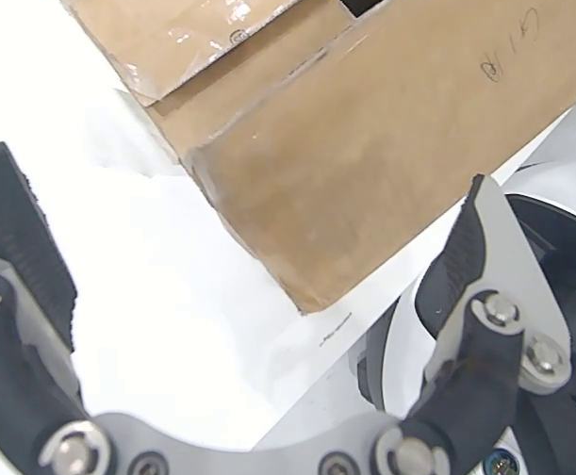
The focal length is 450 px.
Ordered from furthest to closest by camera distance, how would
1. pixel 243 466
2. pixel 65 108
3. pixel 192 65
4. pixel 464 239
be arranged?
pixel 65 108, pixel 192 65, pixel 464 239, pixel 243 466

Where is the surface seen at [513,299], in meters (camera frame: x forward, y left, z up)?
(0.096, -0.045, -0.012)

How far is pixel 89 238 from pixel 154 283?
0.222 feet

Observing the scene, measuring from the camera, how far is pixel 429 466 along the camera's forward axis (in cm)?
6.3

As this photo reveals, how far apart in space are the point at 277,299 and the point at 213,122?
19.8cm

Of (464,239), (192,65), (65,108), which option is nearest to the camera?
(464,239)

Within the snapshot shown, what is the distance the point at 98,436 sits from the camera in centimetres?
6.1

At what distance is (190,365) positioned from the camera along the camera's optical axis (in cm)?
38.3

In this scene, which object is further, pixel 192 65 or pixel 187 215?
pixel 187 215

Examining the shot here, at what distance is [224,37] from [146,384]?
29.0 centimetres

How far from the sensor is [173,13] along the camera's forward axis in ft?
0.691

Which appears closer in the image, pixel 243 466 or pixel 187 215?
pixel 243 466

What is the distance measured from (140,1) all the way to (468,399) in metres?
0.224

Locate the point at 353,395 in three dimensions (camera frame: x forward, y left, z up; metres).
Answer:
(0.994, -0.132, -0.317)

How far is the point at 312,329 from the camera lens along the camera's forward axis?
0.390 meters

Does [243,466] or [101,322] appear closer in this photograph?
[243,466]

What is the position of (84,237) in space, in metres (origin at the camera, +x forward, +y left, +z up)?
(0.377, 0.173, -0.001)

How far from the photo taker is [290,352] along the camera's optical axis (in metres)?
0.389

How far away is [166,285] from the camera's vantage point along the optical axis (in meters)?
0.382

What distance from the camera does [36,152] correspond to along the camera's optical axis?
373mm

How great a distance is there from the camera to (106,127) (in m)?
0.377
